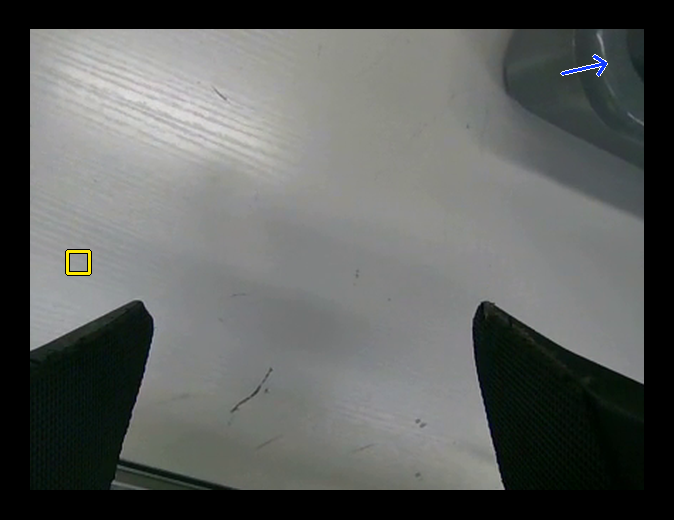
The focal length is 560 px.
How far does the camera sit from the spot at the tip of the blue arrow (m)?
0.229 m
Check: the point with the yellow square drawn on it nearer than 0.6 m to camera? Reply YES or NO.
YES
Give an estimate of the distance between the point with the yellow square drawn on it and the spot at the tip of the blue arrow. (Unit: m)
0.302 m
